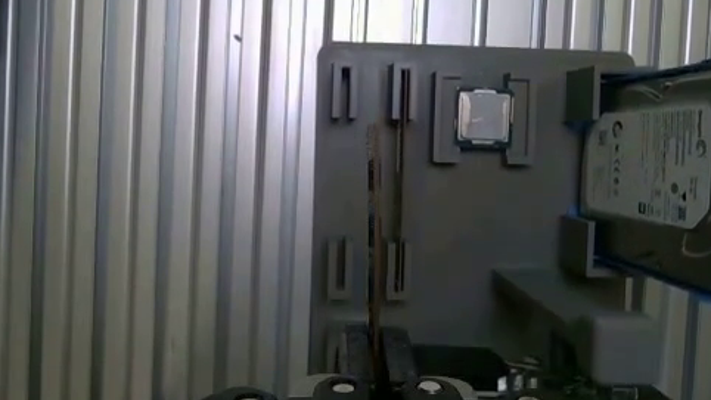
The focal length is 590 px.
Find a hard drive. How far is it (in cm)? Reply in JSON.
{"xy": [692, 173], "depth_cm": 27.1}
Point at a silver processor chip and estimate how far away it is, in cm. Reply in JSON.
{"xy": [483, 124], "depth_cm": 36.2}
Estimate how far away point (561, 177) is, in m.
0.376
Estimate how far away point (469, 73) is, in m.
0.370
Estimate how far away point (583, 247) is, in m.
0.347
